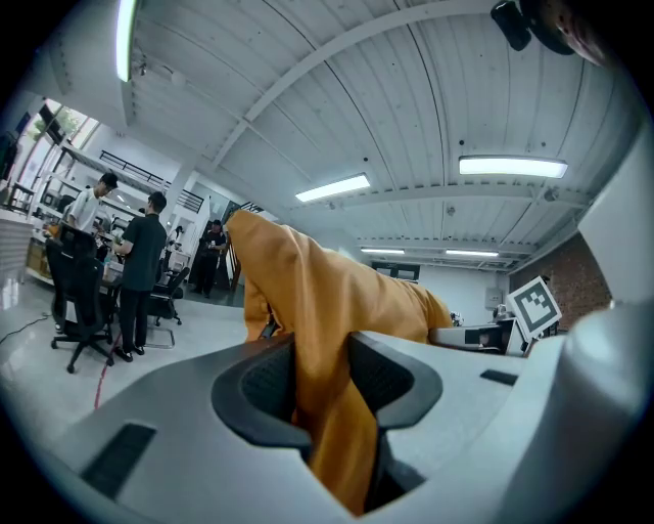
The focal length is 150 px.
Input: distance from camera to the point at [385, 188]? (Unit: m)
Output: Approximately 2.21 metres
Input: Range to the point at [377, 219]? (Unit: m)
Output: Approximately 3.23 metres
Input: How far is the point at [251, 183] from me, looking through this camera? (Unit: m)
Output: Approximately 2.83 metres
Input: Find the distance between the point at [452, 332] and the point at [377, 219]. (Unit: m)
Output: Approximately 3.37 metres
